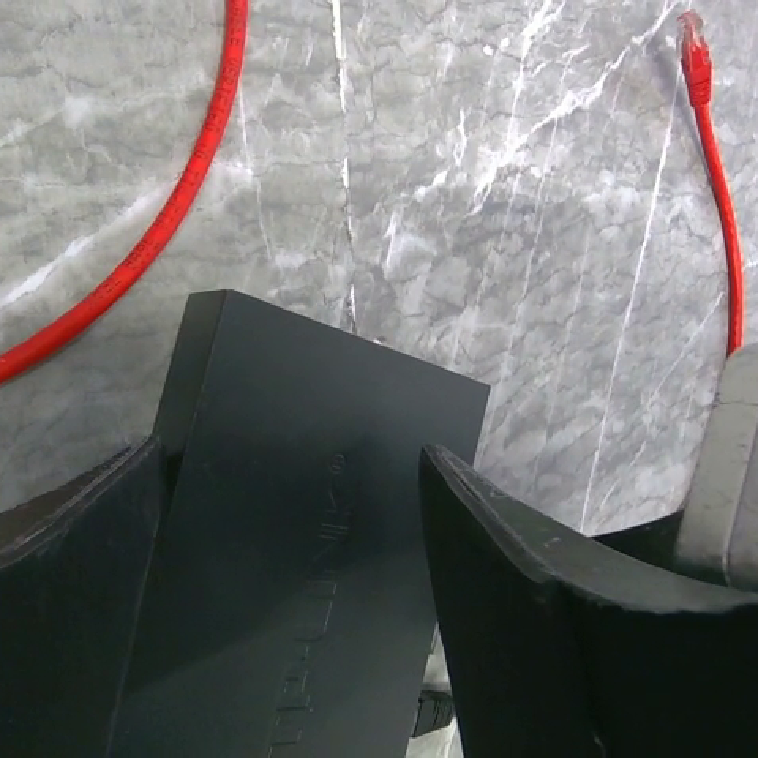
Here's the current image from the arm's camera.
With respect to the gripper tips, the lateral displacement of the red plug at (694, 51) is 19 centimetres to the right.
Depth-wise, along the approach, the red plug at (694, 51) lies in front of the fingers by 24 centimetres.
